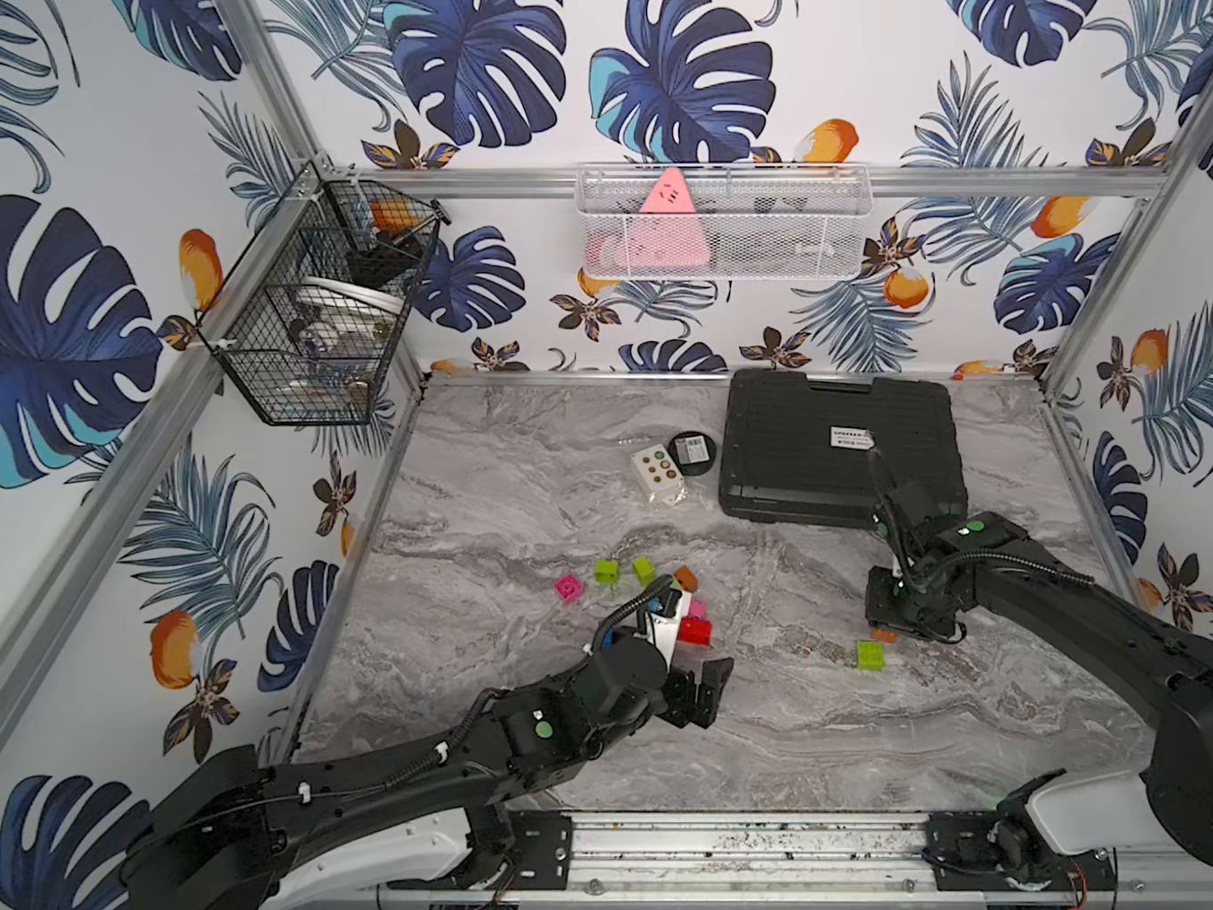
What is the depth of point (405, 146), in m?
0.933
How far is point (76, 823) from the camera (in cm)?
58.3
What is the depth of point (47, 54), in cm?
57.0
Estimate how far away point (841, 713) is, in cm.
86.5
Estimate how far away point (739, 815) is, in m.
0.791
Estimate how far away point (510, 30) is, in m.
0.814
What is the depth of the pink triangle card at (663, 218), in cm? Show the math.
True size ≈ 12.4 cm
Opposite edges: (663, 171), (663, 266)
Size in the image = 266 − 171 = 95 px
Focal length ≈ 670 px
Distance = focal length × true size / size in the image = 670 × 12.4 / 95 = 87.5 cm
